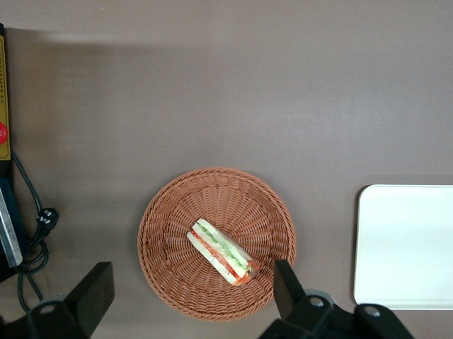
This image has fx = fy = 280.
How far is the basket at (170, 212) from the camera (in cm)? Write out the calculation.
Physical span ≈ 28.9 cm
Opposite edges: (176, 308), (255, 176)
Span in pixels = sqrt((255 - 176)^2 + (308 - 176)^2) = 154 px
Depth = focal length * physical span / span in pixels = 280 * 28.9 / 154 = 52.5 cm
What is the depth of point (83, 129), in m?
0.540
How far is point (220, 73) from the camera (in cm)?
53.6
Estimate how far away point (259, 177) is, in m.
0.554
